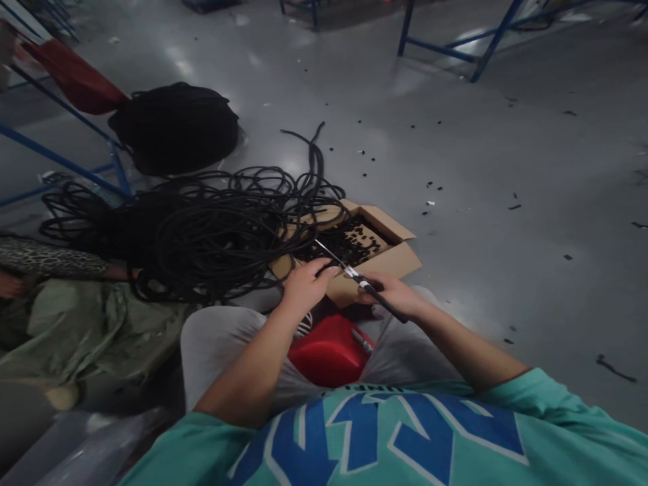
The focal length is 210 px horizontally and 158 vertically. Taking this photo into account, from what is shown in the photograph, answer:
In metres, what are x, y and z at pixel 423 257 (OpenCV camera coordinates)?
(0.468, 0.089, 1.002)

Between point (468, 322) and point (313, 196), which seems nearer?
point (468, 322)

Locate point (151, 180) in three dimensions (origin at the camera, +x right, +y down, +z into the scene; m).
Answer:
(-1.188, -0.571, 1.488)

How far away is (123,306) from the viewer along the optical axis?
0.883 meters

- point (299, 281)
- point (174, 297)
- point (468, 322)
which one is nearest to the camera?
point (299, 281)

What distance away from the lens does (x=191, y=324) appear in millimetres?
401

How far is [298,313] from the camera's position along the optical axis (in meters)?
0.276

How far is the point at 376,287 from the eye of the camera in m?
0.315

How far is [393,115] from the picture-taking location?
1474 millimetres

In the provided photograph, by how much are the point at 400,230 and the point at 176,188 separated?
1.397 meters

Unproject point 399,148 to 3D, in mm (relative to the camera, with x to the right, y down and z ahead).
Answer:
(472, -780, 1350)

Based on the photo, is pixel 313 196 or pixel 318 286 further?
pixel 313 196

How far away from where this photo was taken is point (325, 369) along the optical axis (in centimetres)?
39.6

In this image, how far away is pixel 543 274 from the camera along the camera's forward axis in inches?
37.58

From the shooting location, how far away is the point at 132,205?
1.024m

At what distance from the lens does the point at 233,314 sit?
447 millimetres

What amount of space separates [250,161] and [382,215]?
1.021m

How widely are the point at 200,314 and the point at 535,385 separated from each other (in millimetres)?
517

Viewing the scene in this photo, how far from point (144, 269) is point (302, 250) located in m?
0.812

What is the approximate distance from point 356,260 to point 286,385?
699 millimetres

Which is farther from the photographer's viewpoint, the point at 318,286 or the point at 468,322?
the point at 468,322

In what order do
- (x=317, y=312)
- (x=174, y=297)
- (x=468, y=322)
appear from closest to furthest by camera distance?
(x=317, y=312), (x=468, y=322), (x=174, y=297)

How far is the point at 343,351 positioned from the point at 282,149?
156.9 cm
